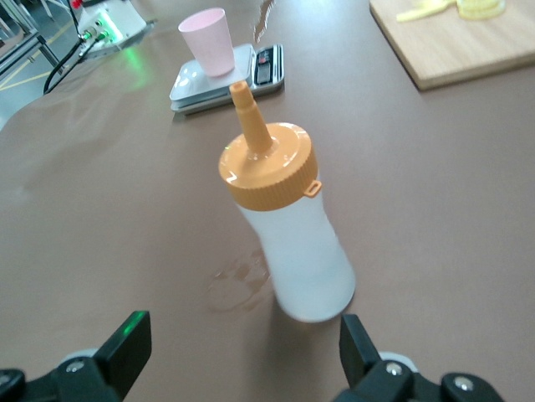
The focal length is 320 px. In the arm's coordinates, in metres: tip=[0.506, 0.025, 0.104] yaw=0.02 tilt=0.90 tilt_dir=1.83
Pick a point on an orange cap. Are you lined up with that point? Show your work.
Orange cap: pixel (268, 167)
Where the gripper would land, going straight down: (297, 377)
Offset right in the image ≈ 0.026 m, ignoring height (the point only appears left of the landing spot because of the viewpoint)
Offset up in the image ≈ 0.056 m
Image right, in the arm's axes = (cos(yaw), sin(yaw)) = (cos(0.02), sin(0.02)) = (1.000, 0.020)
Image up, in the arm's axes = (-sin(yaw), cos(yaw)) = (-0.020, 1.000)
Move = offset right × image right + offset up × image up = 0.026 × (1.000, 0.020) + 0.056 × (-0.020, 1.000) = (0.025, 0.057) m
New position = tip + move = (0.506, 0.025) + (0.025, 0.057) = (0.531, 0.082) m
Length of the move = √(0.025² + 0.057²) = 0.062 m
Lined up (within 0.02 m)? 0.062 ≥ 0.02, so no
